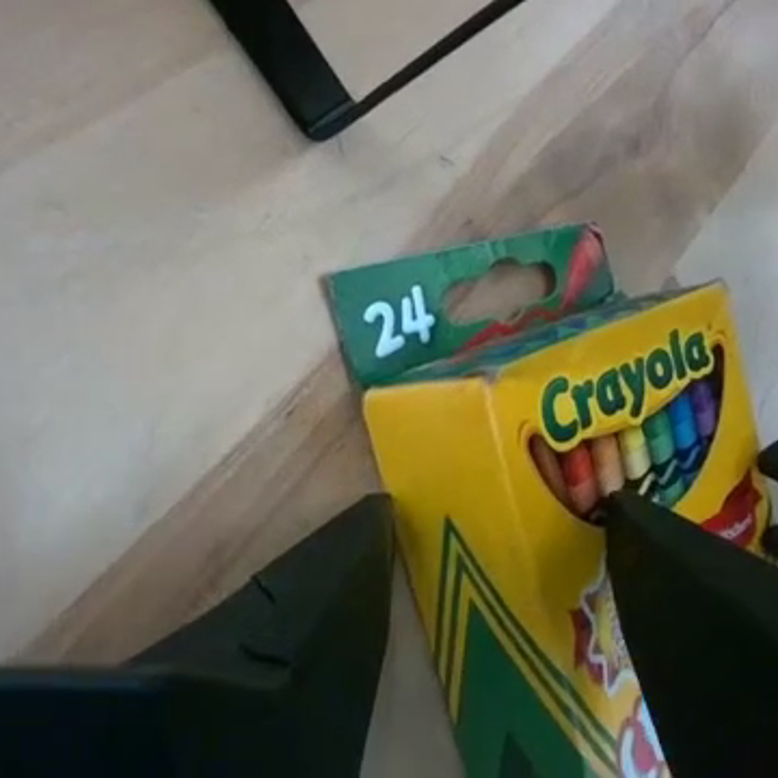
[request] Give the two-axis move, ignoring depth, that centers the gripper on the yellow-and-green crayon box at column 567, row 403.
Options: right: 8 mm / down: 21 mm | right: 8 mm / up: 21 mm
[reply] right: 8 mm / up: 21 mm
